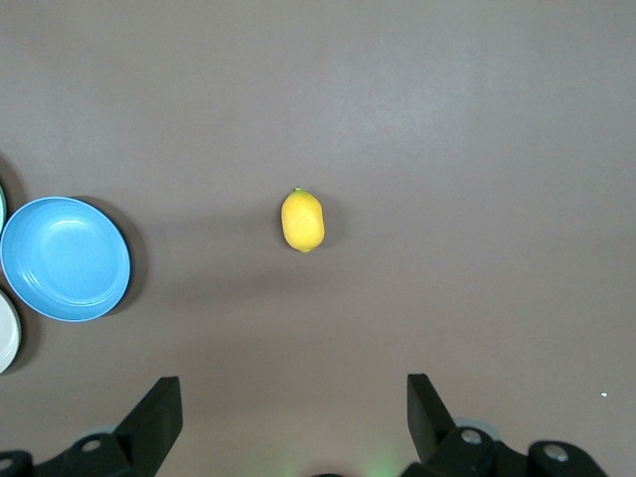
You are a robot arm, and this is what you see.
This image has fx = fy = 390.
Along the viewing direction, how far away is the spot at pixel x=336, y=121? Tell me briefly.
Close to 555 mm.

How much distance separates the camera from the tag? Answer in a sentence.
I'd need a view that shows the tag, and this one doesn't.

Locate the lemon and estimate the distance from the camera (millimeters).
x=302, y=222, 536 mm

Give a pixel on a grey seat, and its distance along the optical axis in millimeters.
I don't see the grey seat anywhere in the frame.

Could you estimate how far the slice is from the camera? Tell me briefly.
No slice in view, so I can't say.

